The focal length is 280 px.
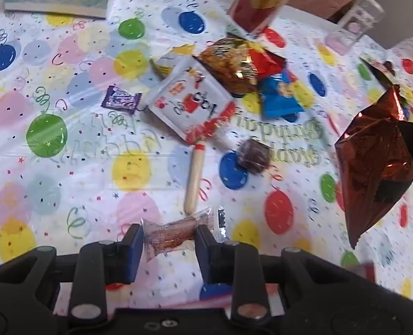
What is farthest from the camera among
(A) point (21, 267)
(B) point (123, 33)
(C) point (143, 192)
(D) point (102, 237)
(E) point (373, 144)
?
(B) point (123, 33)

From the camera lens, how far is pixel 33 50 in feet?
0.935

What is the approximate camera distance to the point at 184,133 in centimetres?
30.1

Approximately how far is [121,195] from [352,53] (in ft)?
1.897

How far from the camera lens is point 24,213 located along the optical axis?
22.6cm

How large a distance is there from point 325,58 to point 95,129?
17.82 inches

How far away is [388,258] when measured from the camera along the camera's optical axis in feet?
1.256

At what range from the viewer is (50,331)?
0.046m

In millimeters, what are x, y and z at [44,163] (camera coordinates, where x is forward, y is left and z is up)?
(250, 163, 4)

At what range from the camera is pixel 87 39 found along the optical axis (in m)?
0.318

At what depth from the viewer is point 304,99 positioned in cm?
40.6

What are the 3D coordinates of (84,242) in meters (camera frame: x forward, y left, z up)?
(0.242, 0.114, -0.072)

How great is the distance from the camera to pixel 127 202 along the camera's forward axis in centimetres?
27.0

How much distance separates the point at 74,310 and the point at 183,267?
222 millimetres

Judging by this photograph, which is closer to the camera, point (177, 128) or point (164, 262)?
point (164, 262)

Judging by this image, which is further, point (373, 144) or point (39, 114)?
point (39, 114)

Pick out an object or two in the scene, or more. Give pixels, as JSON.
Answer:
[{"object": "clear-wrapped snack", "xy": [182, 233]}]

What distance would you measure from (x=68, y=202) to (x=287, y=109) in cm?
29.8
